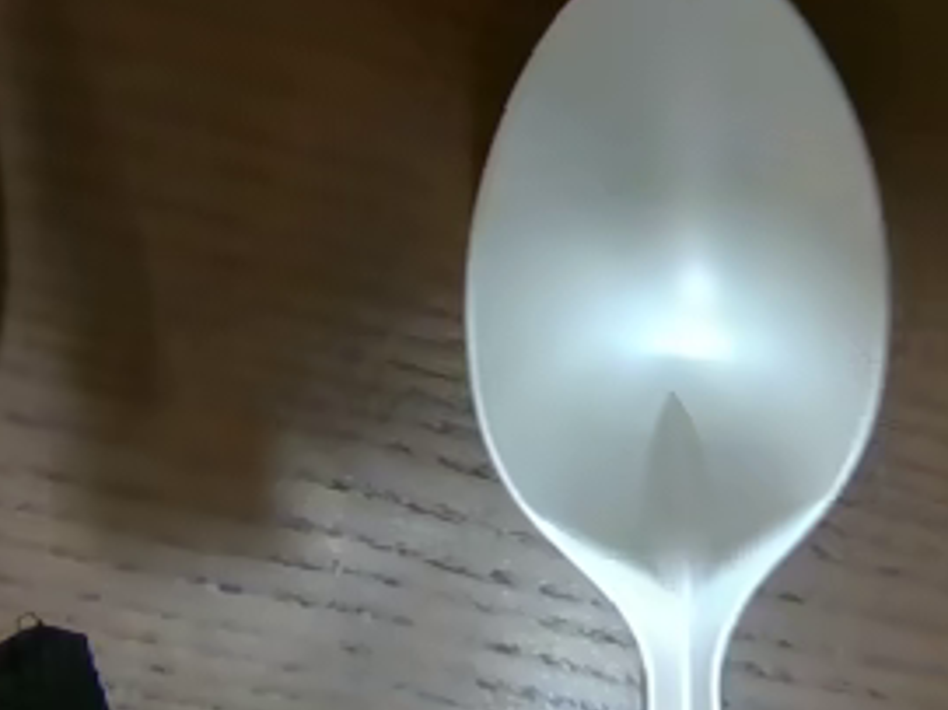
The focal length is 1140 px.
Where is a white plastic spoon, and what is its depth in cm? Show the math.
Position in the image: (676, 295)
Endpoints: (484, 433), (869, 433)
Size in pixels = 869 - 484 = 385 px
Real size ≈ 3.7 cm
Distance = focal length × real size / size in pixels = 1140 × 3.7 / 385 = 11.0 cm
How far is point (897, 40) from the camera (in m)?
0.106
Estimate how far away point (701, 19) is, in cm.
9.7
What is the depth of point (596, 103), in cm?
10.0
